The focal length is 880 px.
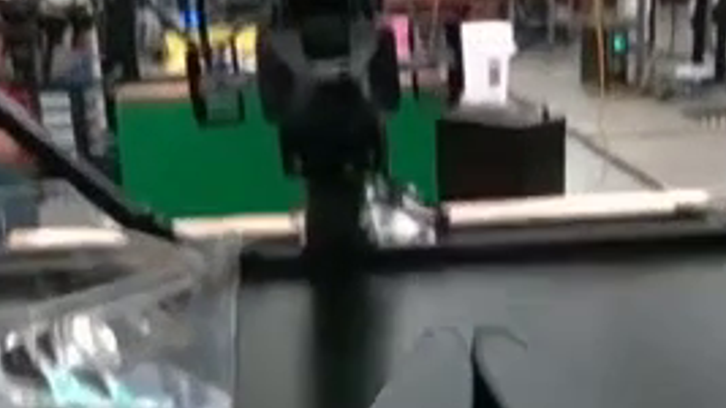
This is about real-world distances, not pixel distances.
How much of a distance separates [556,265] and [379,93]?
0.26 meters

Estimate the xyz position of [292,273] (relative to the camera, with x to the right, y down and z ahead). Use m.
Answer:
(-0.062, 0.062, 0.783)

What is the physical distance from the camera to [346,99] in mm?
583

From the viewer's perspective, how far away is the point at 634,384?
0.53 meters

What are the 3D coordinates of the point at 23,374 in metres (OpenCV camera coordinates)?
(-0.181, 0.091, 0.470)

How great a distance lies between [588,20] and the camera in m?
4.79

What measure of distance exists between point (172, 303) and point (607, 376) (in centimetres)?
26.6

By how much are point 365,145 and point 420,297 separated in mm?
137

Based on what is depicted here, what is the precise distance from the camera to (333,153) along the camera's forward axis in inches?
29.49

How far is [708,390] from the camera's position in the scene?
51.2 cm

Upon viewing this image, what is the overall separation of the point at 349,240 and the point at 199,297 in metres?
0.28

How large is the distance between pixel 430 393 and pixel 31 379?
1.424 ft

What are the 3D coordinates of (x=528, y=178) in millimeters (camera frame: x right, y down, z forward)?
(487, -74, 2611)

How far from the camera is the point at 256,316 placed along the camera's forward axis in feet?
2.26

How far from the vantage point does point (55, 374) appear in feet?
1.56

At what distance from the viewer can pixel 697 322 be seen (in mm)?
615

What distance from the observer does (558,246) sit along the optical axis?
0.80 m
